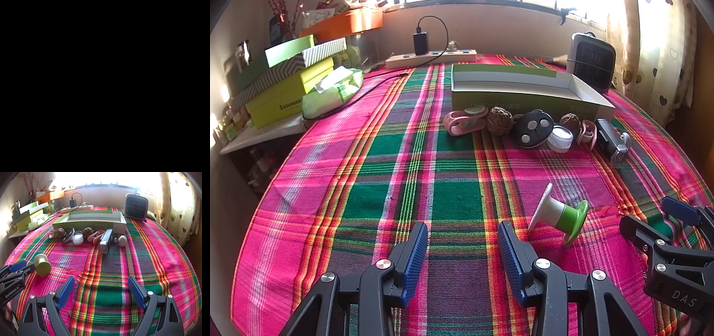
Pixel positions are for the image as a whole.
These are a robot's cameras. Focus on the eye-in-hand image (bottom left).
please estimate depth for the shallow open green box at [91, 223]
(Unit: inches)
8.1

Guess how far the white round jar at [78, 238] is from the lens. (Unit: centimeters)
17.5

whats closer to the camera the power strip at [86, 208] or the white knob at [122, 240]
white knob

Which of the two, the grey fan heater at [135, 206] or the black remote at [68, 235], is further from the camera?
grey fan heater

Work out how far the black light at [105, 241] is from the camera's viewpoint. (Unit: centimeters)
15.0

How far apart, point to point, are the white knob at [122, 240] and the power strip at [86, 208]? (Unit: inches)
17.2

